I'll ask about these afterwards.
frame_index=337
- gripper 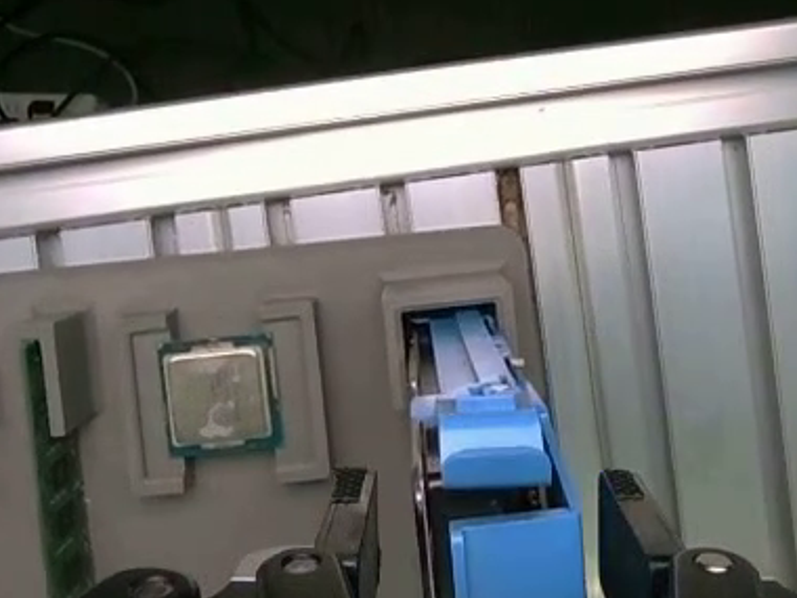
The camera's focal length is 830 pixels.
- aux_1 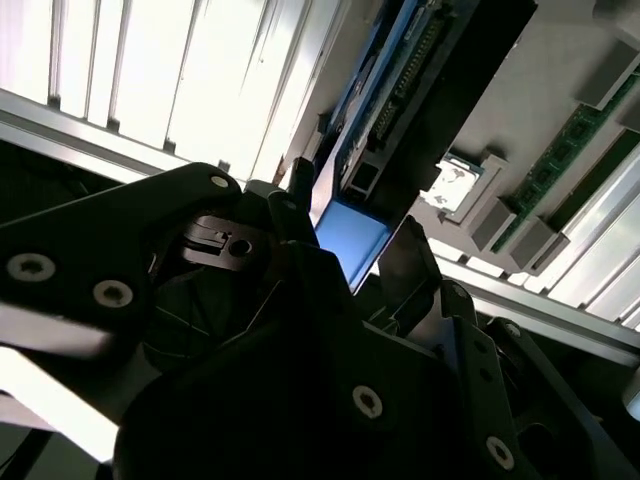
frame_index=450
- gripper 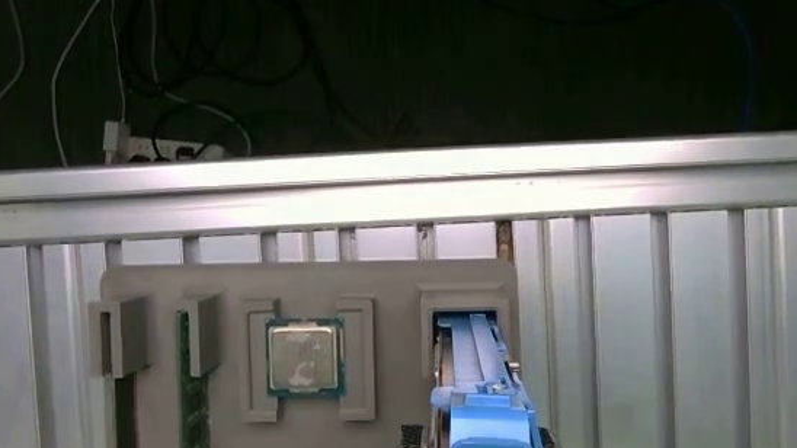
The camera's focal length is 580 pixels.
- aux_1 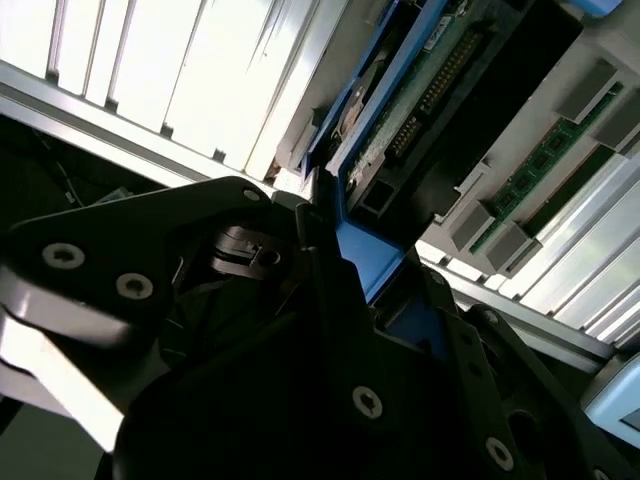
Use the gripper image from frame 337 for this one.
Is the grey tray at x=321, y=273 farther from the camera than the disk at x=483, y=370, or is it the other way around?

The grey tray.

